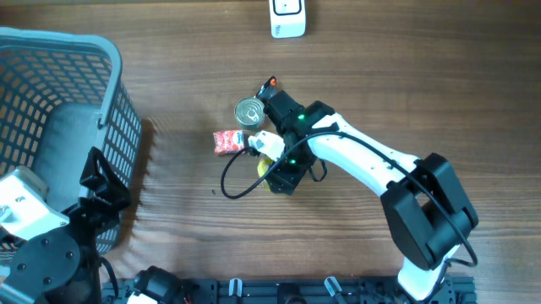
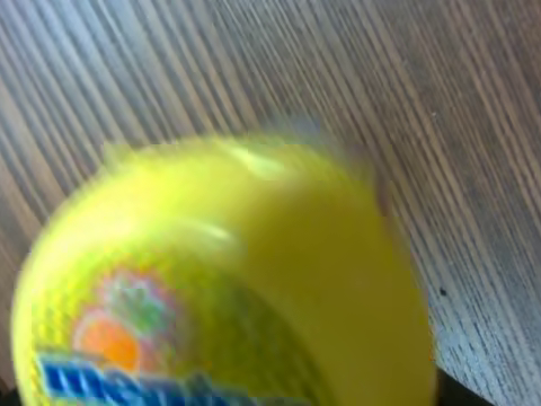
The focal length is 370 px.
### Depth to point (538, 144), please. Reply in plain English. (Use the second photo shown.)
Around 105 millimetres.

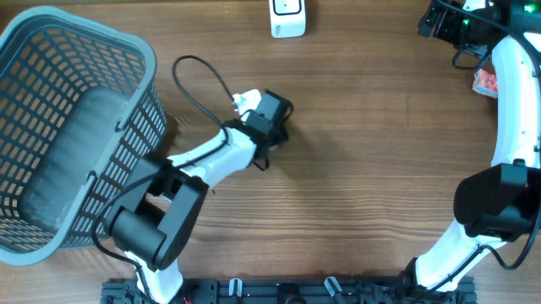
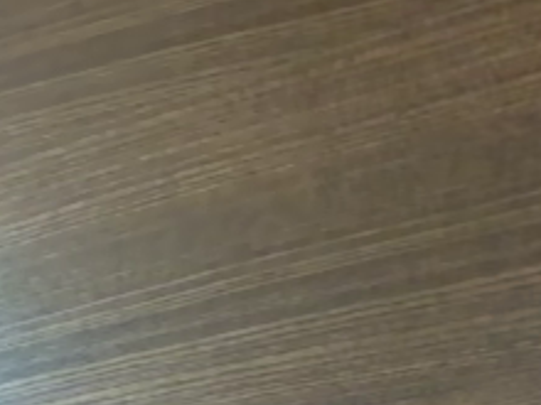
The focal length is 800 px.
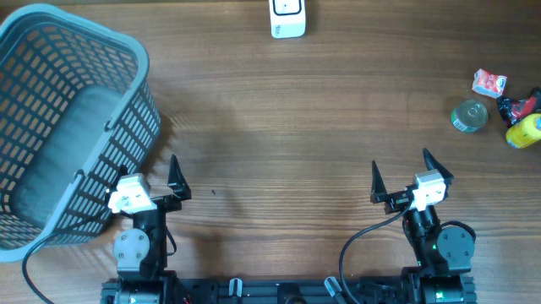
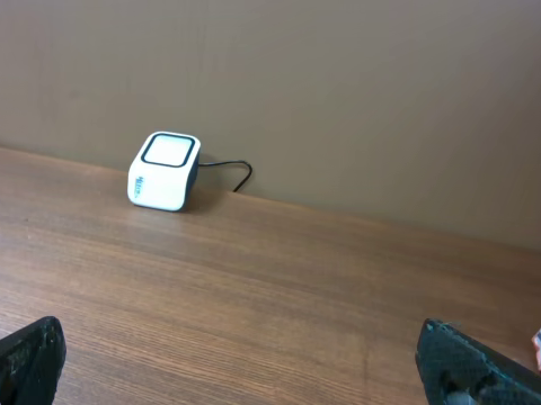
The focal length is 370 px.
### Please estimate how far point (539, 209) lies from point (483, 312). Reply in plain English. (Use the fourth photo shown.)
I'd say 46 millimetres.

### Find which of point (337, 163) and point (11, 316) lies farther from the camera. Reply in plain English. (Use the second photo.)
Point (11, 316) is more distant.

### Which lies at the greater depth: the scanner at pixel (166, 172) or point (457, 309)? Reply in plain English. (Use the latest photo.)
I think the scanner at pixel (166, 172).

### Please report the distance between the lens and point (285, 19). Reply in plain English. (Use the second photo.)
I'd estimate 112 millimetres.

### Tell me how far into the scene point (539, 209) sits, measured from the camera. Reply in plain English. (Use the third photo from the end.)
Looks like 328 millimetres.

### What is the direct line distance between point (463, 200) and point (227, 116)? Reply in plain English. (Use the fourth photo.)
About 102 millimetres.

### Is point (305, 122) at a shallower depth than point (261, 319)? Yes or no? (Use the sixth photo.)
No

